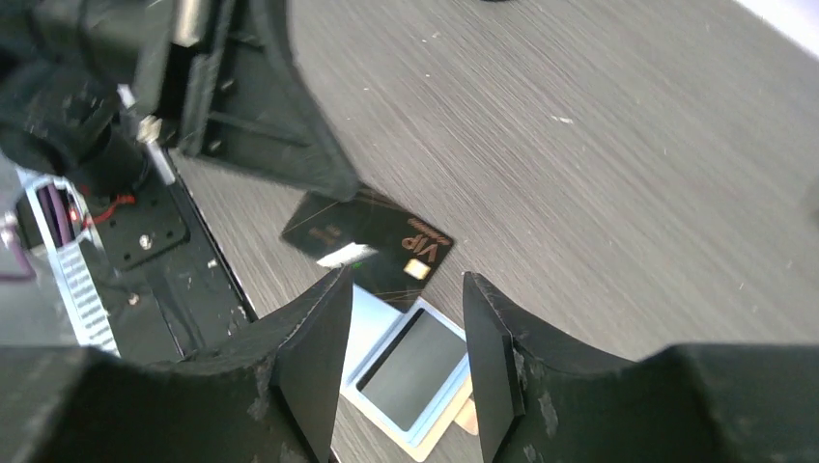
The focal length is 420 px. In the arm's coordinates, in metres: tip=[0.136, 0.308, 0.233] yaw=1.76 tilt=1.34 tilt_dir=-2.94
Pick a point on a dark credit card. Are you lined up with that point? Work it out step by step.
Dark credit card: pixel (362, 233)
Spot straight below the gripper: (411, 368)
Error right in the image ≈ -0.025 m
Error up in the image ≈ 0.049 m
Image right, in the arm's axes = (cos(yaw), sin(yaw)) = (cos(1.76), sin(1.76)) = (-0.188, 0.982)
Image up, in the arm's axes = (-sin(yaw), cos(yaw)) = (-0.982, -0.188)
Move = error right × image right + error up × image up = -0.025 × (-0.188, 0.982) + 0.049 × (-0.982, -0.188) = (-0.043, -0.034) m
Target = tip + move = (0.136, 0.308) + (-0.043, -0.034) = (0.093, 0.274) m
Length of the move = √((-0.043)² + (-0.034)²) = 0.055 m
Lined up (within 0.02 m)? 0.055 ≥ 0.02, so no
